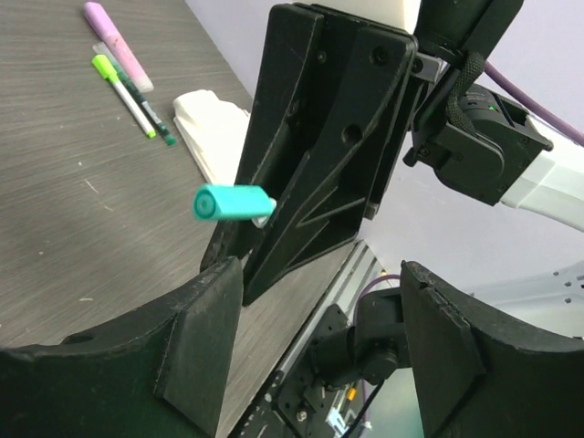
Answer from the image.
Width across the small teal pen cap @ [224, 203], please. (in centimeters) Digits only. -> 1.2
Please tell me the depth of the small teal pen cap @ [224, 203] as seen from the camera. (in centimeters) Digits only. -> 13.2
